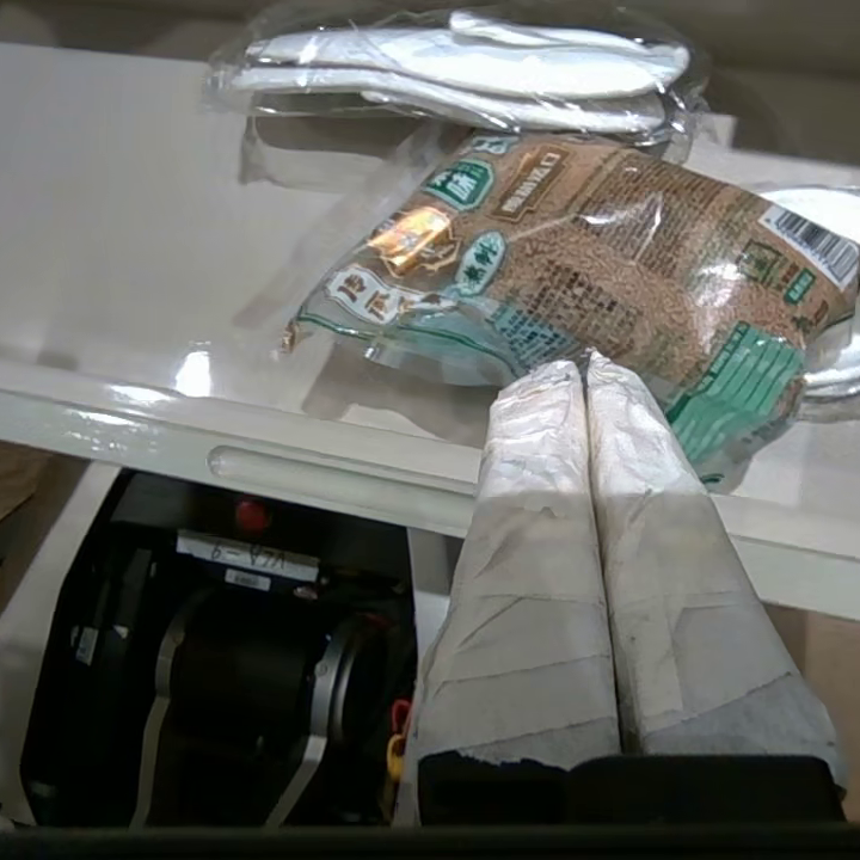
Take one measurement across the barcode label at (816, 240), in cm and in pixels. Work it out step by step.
True size ~ 4.9 cm
Edges: (773, 206), (856, 272)
Size in pixels = sqrt((856 - 773)**2 + (272 - 206)**2) = 106 px
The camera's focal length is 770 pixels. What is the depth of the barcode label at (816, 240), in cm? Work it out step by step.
Depth = focal length * true size / size in pixels = 770 * 4.9 / 106 = 35.6 cm
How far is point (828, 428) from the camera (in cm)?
43.8
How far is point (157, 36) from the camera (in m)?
0.539
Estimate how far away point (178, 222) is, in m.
0.522
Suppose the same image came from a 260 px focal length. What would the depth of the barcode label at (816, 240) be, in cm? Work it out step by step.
Depth = focal length * true size / size in pixels = 260 * 4.9 / 106 = 12.0 cm
